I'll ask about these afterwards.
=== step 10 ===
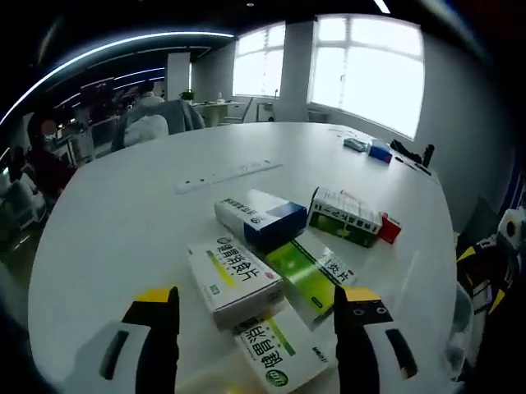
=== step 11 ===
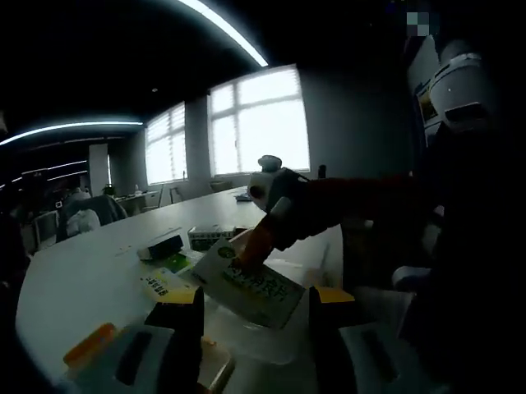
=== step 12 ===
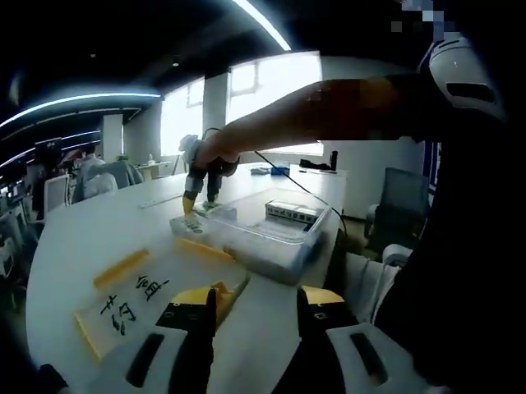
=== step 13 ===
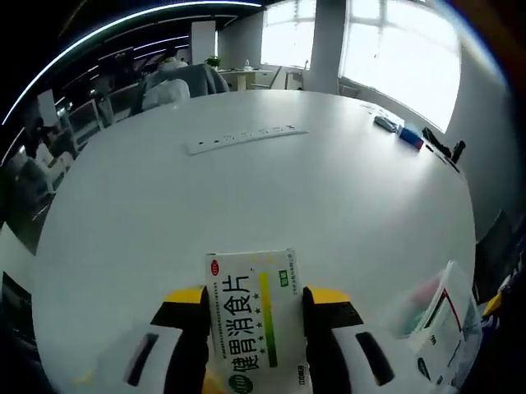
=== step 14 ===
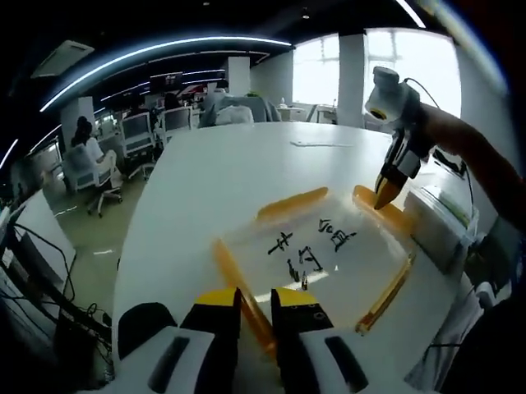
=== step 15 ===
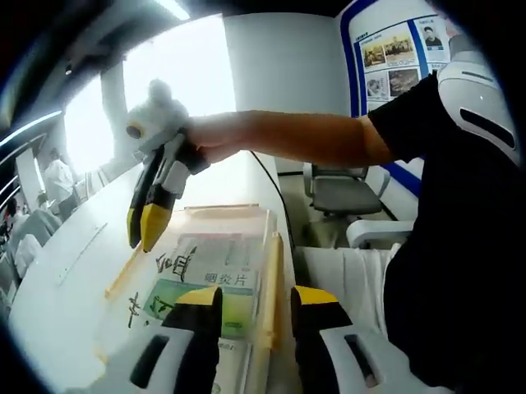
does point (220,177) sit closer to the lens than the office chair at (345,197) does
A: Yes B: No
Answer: A
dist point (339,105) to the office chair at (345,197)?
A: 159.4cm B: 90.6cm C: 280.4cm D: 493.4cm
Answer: A
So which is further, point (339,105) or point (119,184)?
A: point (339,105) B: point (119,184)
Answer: A
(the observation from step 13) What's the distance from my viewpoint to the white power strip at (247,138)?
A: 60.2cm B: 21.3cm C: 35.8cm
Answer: C
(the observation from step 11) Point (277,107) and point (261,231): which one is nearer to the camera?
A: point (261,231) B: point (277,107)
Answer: A
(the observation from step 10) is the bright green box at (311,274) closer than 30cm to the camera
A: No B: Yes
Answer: B
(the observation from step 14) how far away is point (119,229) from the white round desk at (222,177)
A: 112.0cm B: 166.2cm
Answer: B
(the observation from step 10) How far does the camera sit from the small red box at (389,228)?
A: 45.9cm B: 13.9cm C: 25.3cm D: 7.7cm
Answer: C
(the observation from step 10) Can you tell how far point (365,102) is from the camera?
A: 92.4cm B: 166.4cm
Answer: B
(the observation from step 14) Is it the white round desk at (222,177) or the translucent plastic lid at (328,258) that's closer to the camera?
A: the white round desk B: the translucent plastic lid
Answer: B
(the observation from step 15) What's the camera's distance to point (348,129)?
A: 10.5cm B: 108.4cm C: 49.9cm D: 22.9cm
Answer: D
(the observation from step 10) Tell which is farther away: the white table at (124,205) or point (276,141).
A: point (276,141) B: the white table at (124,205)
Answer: A
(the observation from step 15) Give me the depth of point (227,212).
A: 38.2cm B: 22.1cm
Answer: B
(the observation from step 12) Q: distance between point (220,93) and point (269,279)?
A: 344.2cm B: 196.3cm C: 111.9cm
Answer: A
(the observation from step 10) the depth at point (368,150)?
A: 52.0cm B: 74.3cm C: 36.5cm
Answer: B
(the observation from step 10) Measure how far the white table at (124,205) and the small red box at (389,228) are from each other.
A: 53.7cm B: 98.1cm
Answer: A
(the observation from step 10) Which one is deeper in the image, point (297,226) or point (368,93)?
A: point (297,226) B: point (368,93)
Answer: B
